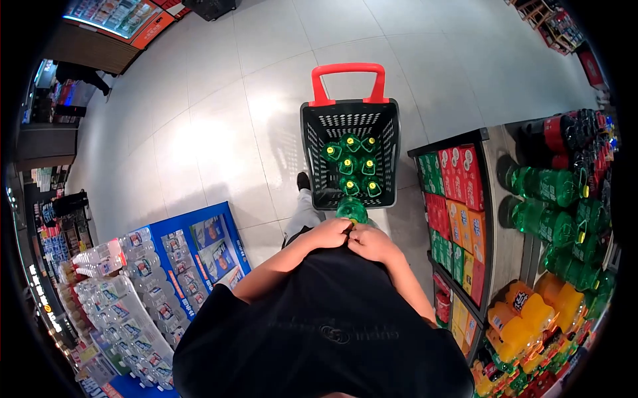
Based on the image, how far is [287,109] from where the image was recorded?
138.0 cm

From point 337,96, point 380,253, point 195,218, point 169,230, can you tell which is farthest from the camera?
point 337,96

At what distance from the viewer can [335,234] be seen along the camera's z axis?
48.2 centimetres

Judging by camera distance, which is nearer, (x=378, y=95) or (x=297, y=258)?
(x=297, y=258)

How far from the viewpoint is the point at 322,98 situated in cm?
66.5

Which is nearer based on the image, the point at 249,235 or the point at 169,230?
the point at 169,230

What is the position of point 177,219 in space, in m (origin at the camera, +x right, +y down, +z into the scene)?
(-0.806, 0.140, 0.960)

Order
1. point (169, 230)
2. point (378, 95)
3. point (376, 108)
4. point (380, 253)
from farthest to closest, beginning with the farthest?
1. point (169, 230)
2. point (376, 108)
3. point (378, 95)
4. point (380, 253)

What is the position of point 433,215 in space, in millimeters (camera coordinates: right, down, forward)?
(692, 120, 1081)

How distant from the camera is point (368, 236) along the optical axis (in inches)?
17.68

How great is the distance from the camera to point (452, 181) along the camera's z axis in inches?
29.15

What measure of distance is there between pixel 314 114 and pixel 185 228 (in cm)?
94.4

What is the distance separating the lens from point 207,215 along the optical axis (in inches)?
49.45

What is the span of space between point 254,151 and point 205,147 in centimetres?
47.2

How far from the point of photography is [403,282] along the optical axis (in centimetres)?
38.2

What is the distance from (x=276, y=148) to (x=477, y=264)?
1.398m

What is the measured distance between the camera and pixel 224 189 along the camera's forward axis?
1475 mm

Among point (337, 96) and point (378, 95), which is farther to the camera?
point (337, 96)

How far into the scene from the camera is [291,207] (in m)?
1.405

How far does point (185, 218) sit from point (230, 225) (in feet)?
1.484

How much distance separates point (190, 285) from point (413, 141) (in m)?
1.685

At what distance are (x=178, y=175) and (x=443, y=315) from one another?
8.152ft

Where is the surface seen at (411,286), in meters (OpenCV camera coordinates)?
(0.206, 0.200, 0.379)
